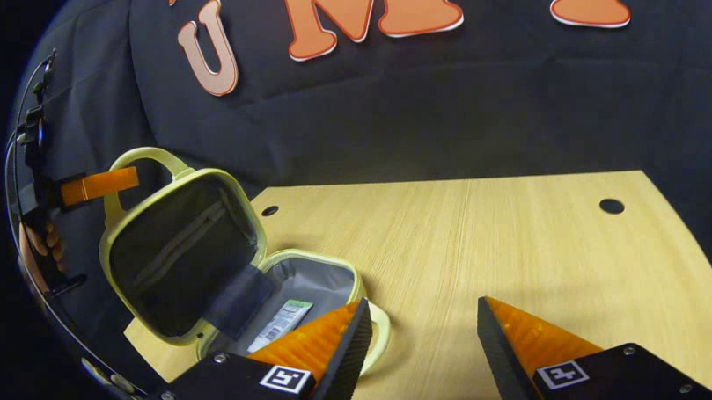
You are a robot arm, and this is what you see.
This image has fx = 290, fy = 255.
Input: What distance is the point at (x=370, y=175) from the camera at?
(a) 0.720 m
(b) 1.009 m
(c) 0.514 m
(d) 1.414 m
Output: (a) 0.720 m
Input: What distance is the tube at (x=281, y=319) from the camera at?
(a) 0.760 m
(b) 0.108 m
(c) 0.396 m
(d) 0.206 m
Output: (c) 0.396 m
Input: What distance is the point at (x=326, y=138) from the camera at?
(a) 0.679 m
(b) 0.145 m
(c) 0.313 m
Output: (a) 0.679 m
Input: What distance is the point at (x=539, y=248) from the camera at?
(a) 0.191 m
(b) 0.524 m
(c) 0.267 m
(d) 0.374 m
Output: (d) 0.374 m
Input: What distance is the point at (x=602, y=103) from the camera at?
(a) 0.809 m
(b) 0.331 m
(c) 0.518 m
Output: (b) 0.331 m
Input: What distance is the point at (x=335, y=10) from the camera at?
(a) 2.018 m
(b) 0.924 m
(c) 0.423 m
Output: (c) 0.423 m
